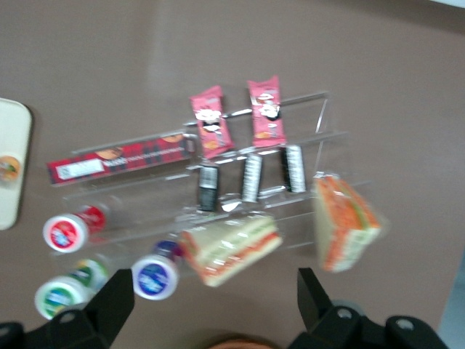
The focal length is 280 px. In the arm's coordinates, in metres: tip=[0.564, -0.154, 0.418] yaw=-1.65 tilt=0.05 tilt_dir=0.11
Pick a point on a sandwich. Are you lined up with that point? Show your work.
Sandwich: pixel (219, 249)
Spot straight below the gripper: (233, 184)
Offset right in the image: about -0.015 m
Offset up in the image: about -0.053 m
Image right, in the arm's axes = (cos(yaw), sin(yaw)) = (cos(-1.65), sin(-1.65)) = (-0.079, -0.997)
Image up, in the arm's axes = (-sin(yaw), cos(yaw)) = (0.997, -0.079)
Move = offset right * image right + offset up * image up = -0.015 * (-0.079, -0.997) + (-0.053) * (0.997, -0.079) = (-0.052, 0.019) m
Goal = tip + move = (0.564, -0.154) + (-0.052, 0.019) = (0.512, -0.135) m
Distance to move = sqrt((-0.052)^2 + 0.019^2) = 0.055 m
Lined up (within 0.02 m)? 0.055 >= 0.02, so no
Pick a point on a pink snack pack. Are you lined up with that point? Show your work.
Pink snack pack: pixel (265, 97)
Spot straight below the gripper: (233, 184)
Offset right in the image: about 0.060 m
Offset up in the image: about 0.161 m
Image right, in the arm's axes = (cos(yaw), sin(yaw)) = (cos(-1.65), sin(-1.65)) = (-0.079, -0.997)
Image up, in the arm's axes = (-sin(yaw), cos(yaw)) = (0.997, -0.079)
Move = offset right * image right + offset up * image up = 0.060 * (-0.079, -0.997) + 0.161 * (0.997, -0.079) = (0.156, -0.073) m
Goal = tip + move = (0.564, -0.154) + (0.156, -0.073) = (0.720, -0.227) m
Distance to move = sqrt(0.156^2 + (-0.073)^2) = 0.172 m
Lined up (within 0.02 m)? 0.172 >= 0.02, so no
